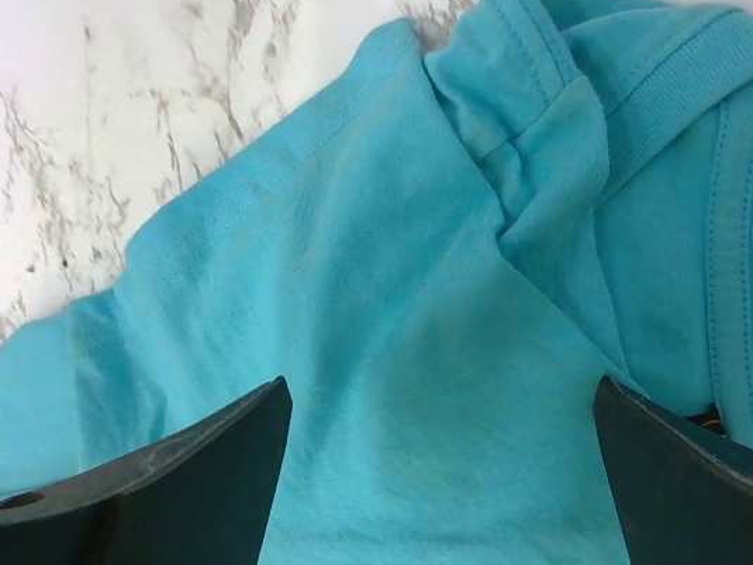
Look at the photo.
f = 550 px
- Would lining up on the teal cloth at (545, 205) mean heading right? Reply YES or NO.
- YES
- How much more forward travel do the fingers need to be level with the teal cloth? No need to be exact. Say it as you would aloud.
- thirty-two millimetres
